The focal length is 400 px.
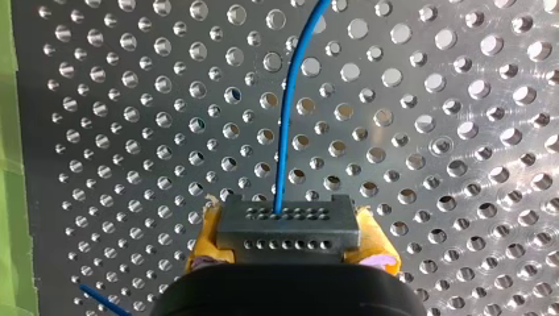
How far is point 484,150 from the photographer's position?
0.198 meters

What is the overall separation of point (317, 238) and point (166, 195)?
15.7 cm

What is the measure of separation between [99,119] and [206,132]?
67 mm

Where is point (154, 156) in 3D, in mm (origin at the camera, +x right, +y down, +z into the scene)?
(-75, -8, 237)

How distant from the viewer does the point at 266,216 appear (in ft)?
0.387

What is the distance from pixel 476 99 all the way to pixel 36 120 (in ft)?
0.821

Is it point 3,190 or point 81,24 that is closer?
point 81,24

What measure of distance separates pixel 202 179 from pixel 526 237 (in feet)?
0.589

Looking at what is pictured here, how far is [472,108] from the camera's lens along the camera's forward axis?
0.191 meters

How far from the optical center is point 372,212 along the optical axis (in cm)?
22.0

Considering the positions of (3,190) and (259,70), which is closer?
(259,70)

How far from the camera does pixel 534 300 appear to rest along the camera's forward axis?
21.9 cm

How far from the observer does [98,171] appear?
0.819ft

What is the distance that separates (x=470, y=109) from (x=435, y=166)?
32mm

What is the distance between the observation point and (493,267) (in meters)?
0.217

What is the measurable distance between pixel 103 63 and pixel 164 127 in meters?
0.047

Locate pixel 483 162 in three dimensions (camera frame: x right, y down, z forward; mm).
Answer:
(101, -3, 199)

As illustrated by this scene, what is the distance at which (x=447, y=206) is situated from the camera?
8.33 inches

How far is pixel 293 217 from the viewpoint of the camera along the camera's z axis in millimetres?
117

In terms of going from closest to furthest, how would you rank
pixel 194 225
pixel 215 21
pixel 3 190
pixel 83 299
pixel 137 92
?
pixel 215 21
pixel 137 92
pixel 194 225
pixel 3 190
pixel 83 299

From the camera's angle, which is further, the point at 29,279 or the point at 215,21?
the point at 29,279

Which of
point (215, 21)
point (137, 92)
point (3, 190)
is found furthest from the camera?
point (3, 190)

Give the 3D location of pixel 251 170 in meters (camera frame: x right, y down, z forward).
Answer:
(-0.017, 0.001, 0.227)
